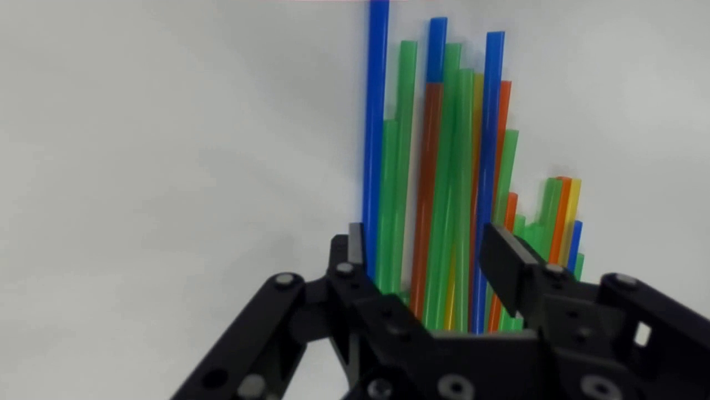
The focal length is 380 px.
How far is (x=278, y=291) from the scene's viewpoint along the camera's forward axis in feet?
0.369

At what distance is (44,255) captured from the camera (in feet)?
0.517

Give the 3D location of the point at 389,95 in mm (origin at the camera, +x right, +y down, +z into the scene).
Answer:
(19, -50, 183)

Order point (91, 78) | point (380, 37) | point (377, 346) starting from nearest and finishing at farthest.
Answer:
point (377, 346)
point (91, 78)
point (380, 37)

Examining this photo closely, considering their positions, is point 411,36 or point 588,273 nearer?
point 411,36

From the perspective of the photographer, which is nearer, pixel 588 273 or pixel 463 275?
pixel 463 275

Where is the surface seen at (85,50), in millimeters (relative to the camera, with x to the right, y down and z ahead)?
(-98, -55, 141)

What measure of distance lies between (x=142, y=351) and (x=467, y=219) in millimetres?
177

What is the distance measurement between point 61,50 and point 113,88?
0.064 ft

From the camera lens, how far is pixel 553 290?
0.115 meters

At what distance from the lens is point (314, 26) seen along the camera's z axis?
0.162 metres

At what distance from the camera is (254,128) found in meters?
0.168

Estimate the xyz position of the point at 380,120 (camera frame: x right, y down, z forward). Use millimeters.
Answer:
(15, -38, 182)

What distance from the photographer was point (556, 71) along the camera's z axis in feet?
0.676

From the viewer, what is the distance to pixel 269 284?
11.5 cm

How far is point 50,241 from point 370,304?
14.1 centimetres

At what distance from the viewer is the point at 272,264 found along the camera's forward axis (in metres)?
0.190

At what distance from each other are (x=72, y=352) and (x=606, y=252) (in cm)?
31.8

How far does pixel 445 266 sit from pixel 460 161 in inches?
2.43

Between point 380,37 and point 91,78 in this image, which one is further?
point 380,37

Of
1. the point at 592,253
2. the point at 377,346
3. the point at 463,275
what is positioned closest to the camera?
the point at 377,346

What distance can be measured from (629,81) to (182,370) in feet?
0.970

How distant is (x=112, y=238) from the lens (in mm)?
164
